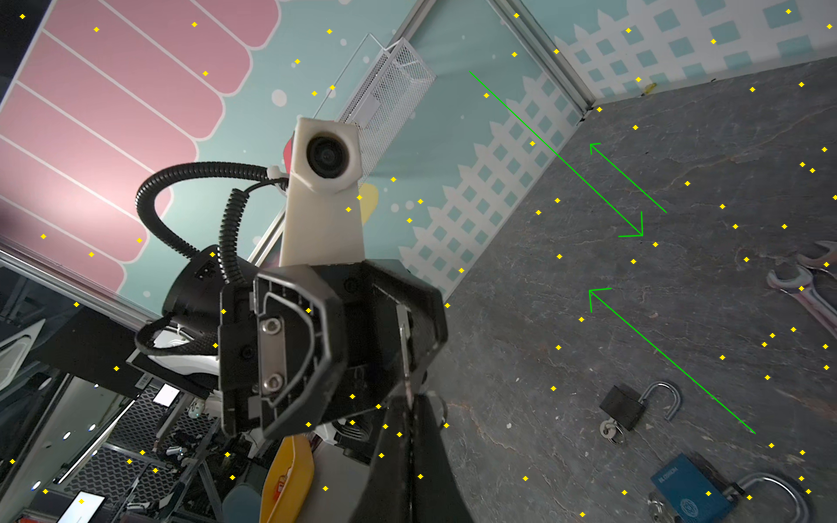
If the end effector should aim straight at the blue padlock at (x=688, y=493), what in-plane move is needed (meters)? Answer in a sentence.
Pointing the fingers straight at the blue padlock at (x=688, y=493) calls for a shift of 0.220 m to the right and 0.178 m down.
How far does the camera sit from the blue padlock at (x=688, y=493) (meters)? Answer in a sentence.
Looking through the camera, the blue padlock at (x=688, y=493) is about 0.231 m away.
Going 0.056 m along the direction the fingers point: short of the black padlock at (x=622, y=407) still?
Yes.
